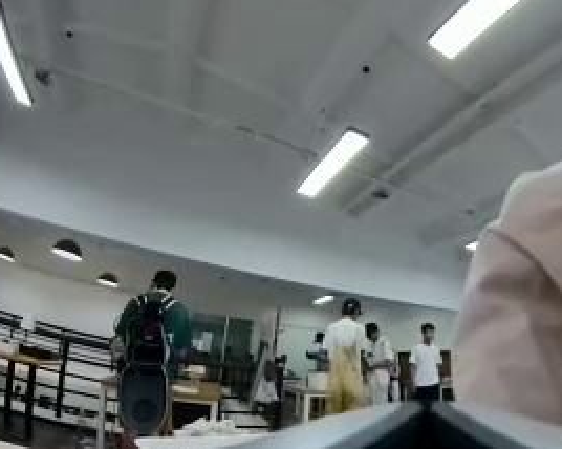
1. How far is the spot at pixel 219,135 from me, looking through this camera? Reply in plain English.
I'd estimate 4.21 metres.
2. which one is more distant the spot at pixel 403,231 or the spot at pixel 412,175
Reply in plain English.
Probably the spot at pixel 403,231.
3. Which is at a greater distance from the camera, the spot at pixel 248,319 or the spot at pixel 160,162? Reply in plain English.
The spot at pixel 248,319 is more distant.
